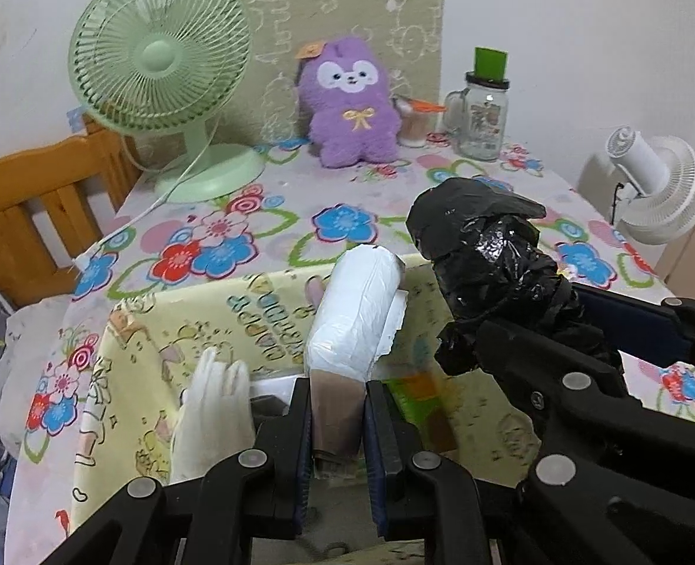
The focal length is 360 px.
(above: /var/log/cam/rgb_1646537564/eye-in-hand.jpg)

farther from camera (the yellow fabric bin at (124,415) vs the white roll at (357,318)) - The yellow fabric bin.
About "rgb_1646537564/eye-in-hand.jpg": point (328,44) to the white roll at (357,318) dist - 54 centimetres.
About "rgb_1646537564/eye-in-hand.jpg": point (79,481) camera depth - 10 centimetres.
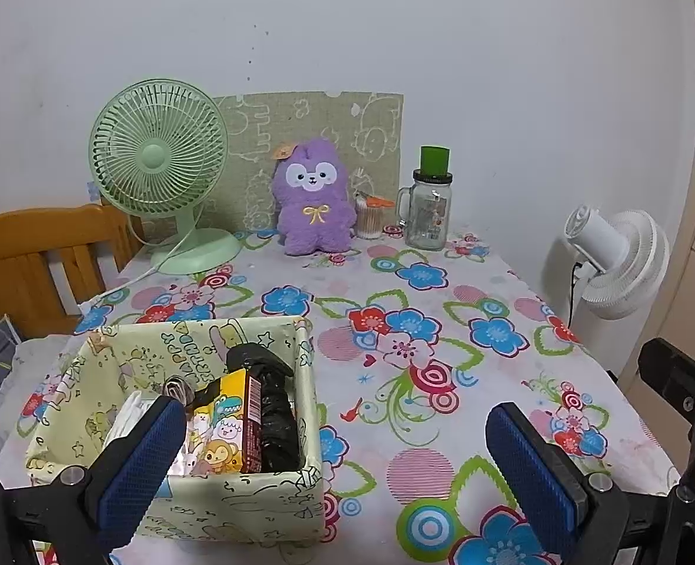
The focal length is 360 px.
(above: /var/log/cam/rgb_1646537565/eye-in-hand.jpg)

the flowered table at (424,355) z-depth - 40 centimetres.
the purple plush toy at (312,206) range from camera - 62 centimetres.
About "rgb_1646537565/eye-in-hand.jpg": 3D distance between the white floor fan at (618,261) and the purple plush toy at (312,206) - 70 centimetres.
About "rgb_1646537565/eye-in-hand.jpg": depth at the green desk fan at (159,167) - 45 centimetres.
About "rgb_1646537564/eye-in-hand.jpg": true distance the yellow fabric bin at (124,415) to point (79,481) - 5 centimetres.
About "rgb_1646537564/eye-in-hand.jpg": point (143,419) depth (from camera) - 17 centimetres.
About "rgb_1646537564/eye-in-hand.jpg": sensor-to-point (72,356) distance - 26 centimetres.
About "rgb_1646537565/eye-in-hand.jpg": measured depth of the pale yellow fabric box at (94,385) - 24 centimetres.
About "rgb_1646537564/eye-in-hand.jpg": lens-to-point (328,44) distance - 49 centimetres.
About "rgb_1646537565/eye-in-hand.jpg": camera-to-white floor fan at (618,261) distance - 68 centimetres.
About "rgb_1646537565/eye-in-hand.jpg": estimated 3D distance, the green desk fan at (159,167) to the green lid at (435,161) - 45 centimetres.
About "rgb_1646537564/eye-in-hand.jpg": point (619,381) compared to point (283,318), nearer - Point (619,381).
